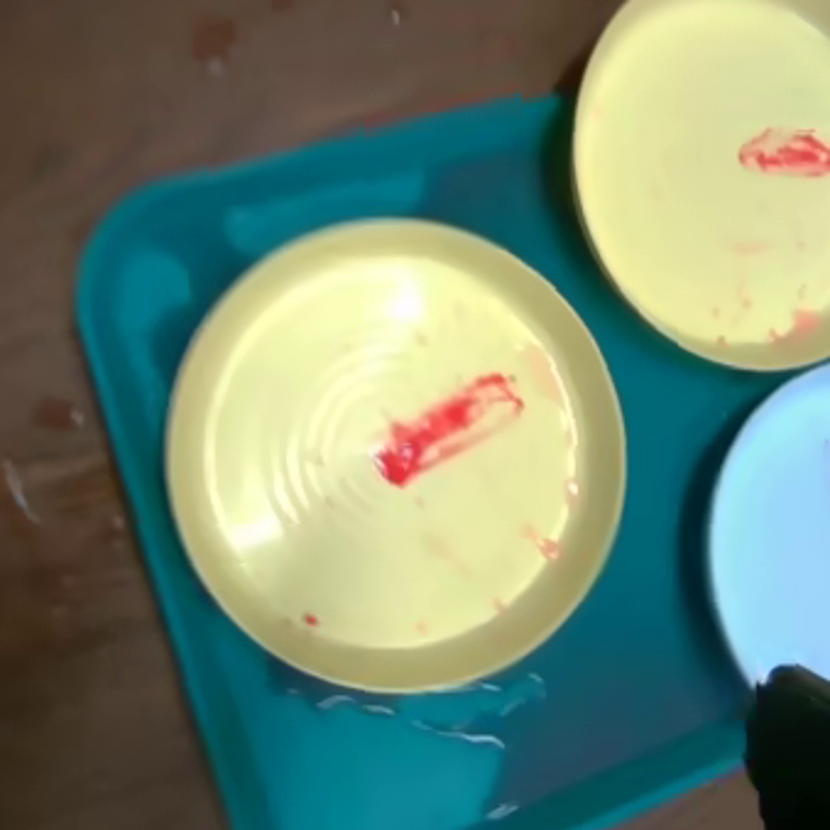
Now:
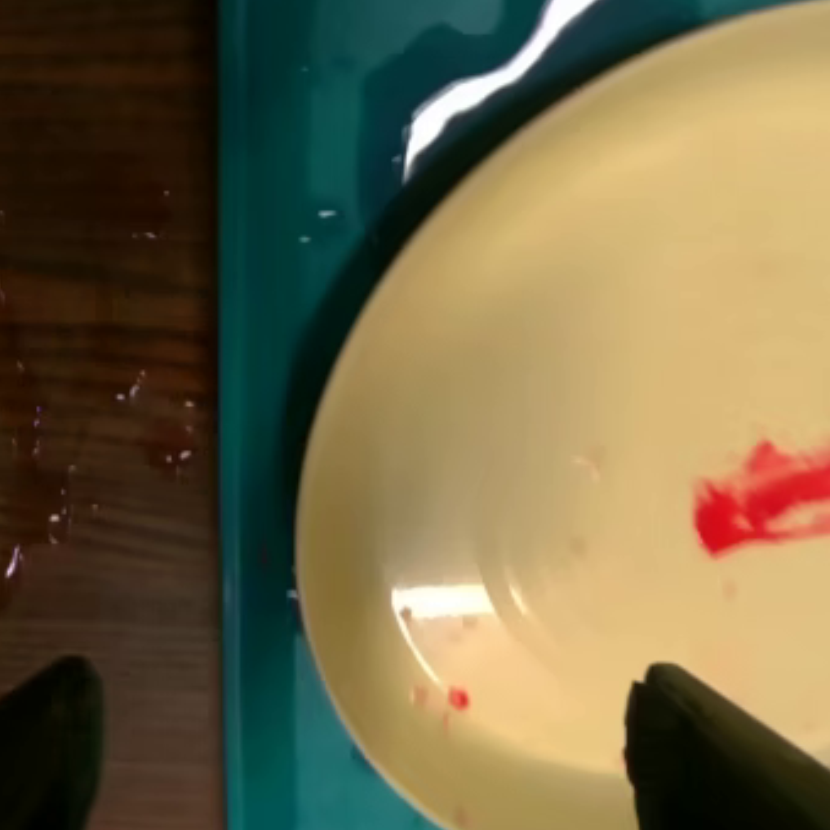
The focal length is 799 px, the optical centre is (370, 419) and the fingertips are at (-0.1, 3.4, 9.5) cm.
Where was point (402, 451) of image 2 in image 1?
[218, 483]
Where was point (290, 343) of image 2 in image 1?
[150, 458]
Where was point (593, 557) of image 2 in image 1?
[340, 508]
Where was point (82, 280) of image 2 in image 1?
[44, 460]
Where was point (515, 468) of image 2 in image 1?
[278, 474]
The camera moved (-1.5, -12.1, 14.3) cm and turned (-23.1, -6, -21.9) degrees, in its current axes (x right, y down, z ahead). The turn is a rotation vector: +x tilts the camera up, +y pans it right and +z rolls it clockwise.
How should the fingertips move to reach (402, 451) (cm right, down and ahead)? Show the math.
In image 1: (218, 483)
Lens distortion: small
Corrected for the turn = (218, 483) rotated by (23.1, 6, 21.9) degrees = (346, 111)
Disparity in y = 111 - 451 = -340 px
Pixels from centre = 111 - 419 = -308 px
Depth = (focal length * move down - pixels from centre * move ahead) / disparity = (799 * (-12.1) - (-308) * 14.3) / (-340) = (-9667.9 - (-4404.4)) / (-340) = -5263.5 / (-340) = 15.5 cm
Right of the camera = (x - centre x) * depth / focal length = (402 - 370) * 15.5 / 799 = 0.6 cm
Down from the camera = (y - centre y) * depth / focal length = (451 - 419) * 15.5 / 799 = 0.6 cm
From the fingertips = (right, down, depth) - fingertips = (0.6, 0.6, 15.5) - (-0.1, 3.4, 9.5) = (0.7, -2.8, 6.0) cm
Is that point where the fingertips would close? no
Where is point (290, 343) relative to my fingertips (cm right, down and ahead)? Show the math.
In image 1: (150, 458)
Lens distortion: small
Corrected for the turn = (150, 458) rotated by (23.1, 6, 21.9) degrees = (288, 57)
Disparity in y = 57 - 343 = -286 px
Pixels from centre = 57 - 419 = -362 px
Depth = (focal length * move down - pixels from centre * move ahead) / disparity = (799 * (-12.1) - (-362) * 14.3) / (-286) = (-9667.9 - (-5176.6)) / (-286) = -4491.3 / (-286) = 15.7 cm
Right of the camera = (x - centre x) * depth / focal length = (290 - 370) * 15.7 / 799 = -1.6 cm
Down from the camera = (y - centre y) * depth / focal length = (343 - 419) * 15.7 / 799 = -1.5 cm
From the fingertips = (right, down, depth) - fingertips = (-1.6, -1.5, 15.7) - (-0.1, 3.4, 9.5) = (-1.5, -4.9, 6.2) cm
Is that point where the fingertips would close? no
